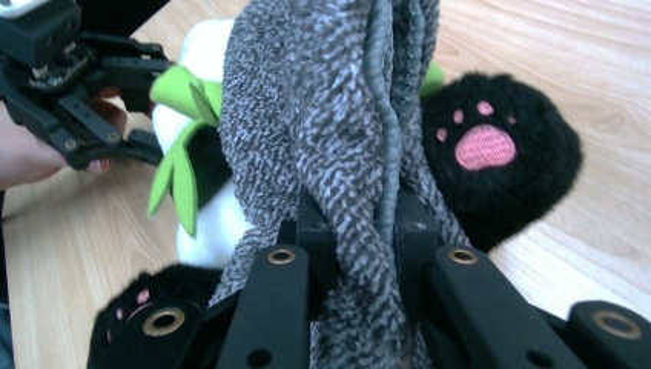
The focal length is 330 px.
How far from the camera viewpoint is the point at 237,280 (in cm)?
8.8

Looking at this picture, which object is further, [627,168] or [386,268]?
[627,168]

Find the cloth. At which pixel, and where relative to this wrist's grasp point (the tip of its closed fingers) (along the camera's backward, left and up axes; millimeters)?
(338, 116), offset (33, 6, 23)

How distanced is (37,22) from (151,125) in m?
0.15

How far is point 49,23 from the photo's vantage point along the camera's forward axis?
20.0cm

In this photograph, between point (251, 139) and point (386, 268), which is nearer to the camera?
point (386, 268)

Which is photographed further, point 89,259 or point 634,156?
point 89,259

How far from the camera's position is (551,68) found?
0.695 feet

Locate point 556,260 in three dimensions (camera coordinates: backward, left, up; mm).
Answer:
(-165, -116, -38)

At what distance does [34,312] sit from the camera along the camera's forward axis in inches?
11.20

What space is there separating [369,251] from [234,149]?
57 mm

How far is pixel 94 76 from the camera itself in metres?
0.23

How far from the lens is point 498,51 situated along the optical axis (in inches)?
9.16

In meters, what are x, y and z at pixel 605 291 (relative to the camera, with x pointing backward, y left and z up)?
(-0.153, -0.130, -0.049)

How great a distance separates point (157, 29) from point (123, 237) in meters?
0.30

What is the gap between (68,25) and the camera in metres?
0.21

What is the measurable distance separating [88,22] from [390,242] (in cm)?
60.8

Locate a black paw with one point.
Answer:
[498,165]

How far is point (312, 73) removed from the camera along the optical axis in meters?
0.08
